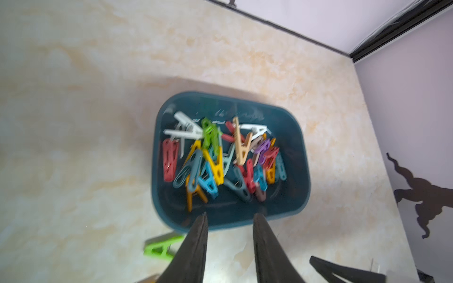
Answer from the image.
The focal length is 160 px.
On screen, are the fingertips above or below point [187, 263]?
Above.

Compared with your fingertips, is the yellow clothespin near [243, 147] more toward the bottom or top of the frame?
Top.

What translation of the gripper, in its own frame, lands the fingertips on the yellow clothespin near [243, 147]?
2.7 centimeters right, 5.0 centimeters down, 17.1 centimeters forward.

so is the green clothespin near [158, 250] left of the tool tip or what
Yes.

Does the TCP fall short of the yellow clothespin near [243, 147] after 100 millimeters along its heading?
Yes.

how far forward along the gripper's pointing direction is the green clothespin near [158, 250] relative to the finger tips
About 5.9 centimeters.

